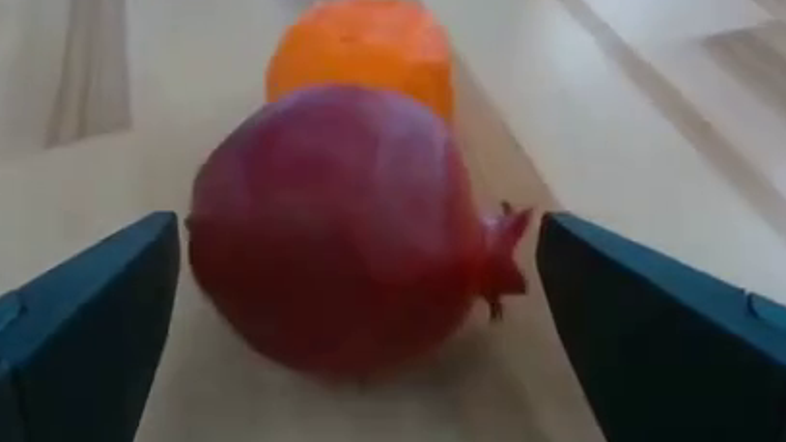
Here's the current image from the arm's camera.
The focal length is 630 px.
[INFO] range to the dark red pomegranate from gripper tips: 2.2 cm
